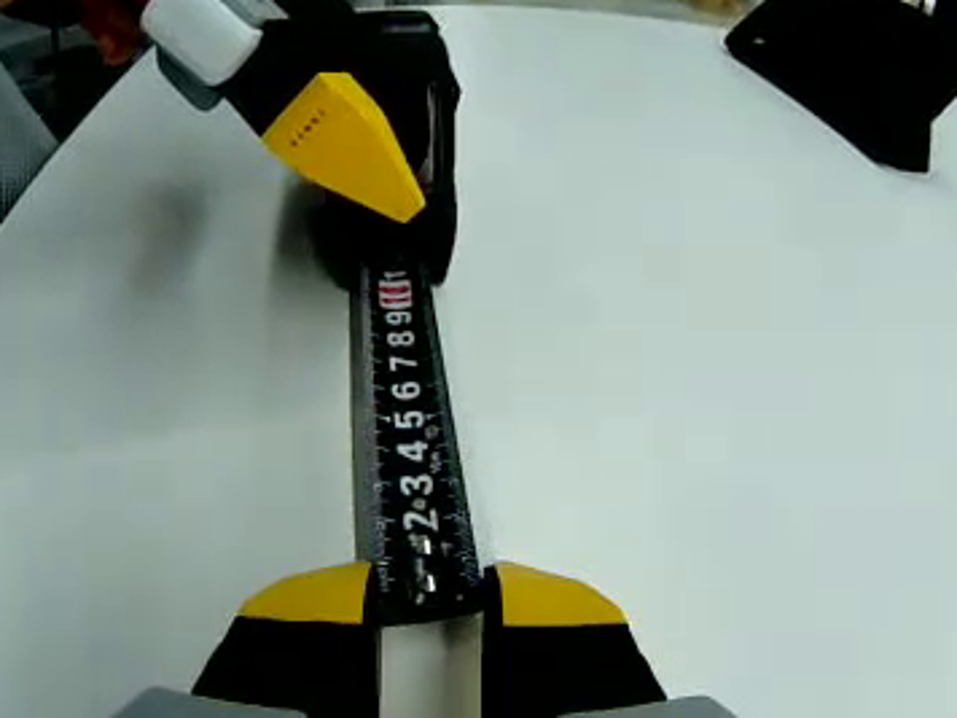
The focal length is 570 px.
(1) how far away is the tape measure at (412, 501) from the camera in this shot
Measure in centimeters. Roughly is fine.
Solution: 12
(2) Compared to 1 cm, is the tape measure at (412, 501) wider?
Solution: yes
